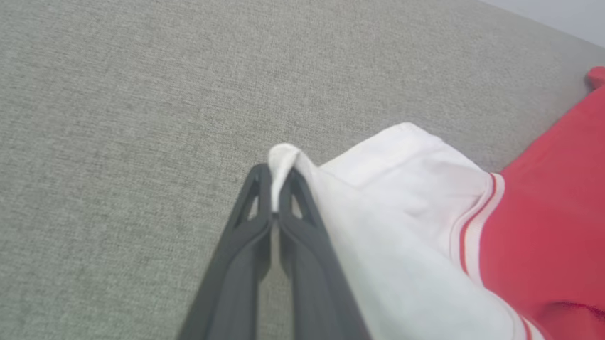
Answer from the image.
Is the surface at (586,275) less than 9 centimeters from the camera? No
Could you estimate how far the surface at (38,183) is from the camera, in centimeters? 14.4 centimeters
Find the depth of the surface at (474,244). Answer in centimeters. 18.0 centimeters
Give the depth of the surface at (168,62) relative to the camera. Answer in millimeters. 199 millimeters
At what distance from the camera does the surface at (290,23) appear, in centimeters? 25.3 centimeters
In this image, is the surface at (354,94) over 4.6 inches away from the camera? Yes
